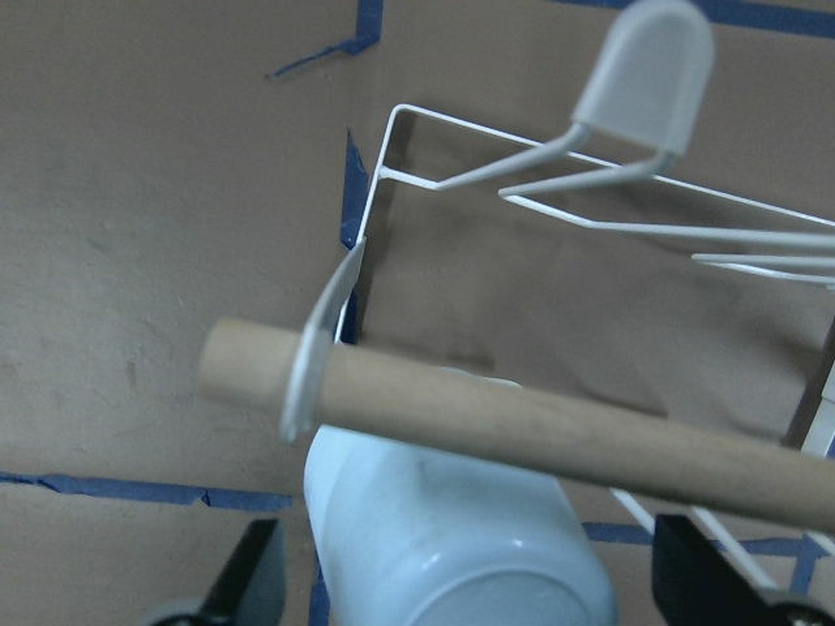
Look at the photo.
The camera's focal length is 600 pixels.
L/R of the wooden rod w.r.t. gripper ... left
